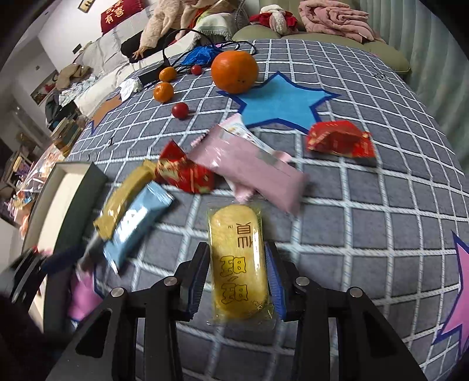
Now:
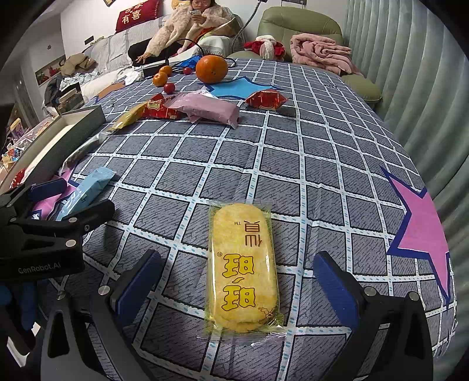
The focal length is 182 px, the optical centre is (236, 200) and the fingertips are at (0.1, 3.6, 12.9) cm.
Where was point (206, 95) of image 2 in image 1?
[249, 139]
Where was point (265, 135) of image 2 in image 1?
[352, 224]
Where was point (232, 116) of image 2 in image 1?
[297, 196]
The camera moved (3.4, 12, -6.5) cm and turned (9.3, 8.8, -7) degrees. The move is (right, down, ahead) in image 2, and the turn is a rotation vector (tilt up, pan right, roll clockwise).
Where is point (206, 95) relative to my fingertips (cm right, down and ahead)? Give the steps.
Match in image 1: (249, 139)
Lens distortion: too large to triangulate
Depth by eye ~ 21.6 cm
Right of the camera ~ -4.1 cm
Down from the camera ~ -14.3 cm
From the fingertips = (right, down, depth) - fingertips = (-4.1, -14.3, 21.6) - (0.1, 3.6, 12.9) = (-4.2, -17.9, 8.7) cm
If I closed now, would that point be between the fingertips? no
